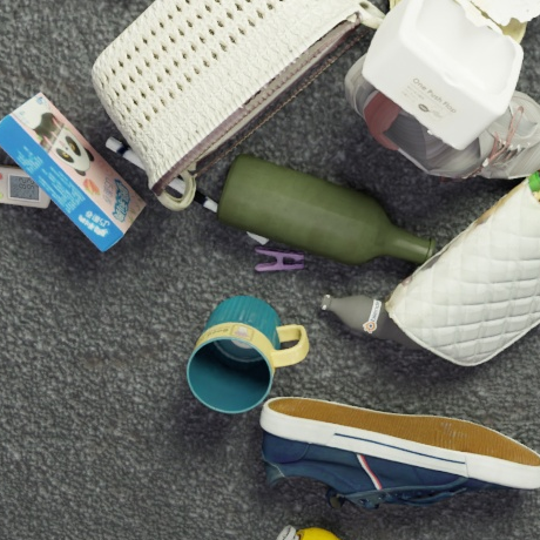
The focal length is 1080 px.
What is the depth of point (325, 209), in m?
0.993
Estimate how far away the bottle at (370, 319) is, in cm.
107.9
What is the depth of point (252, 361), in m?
1.028
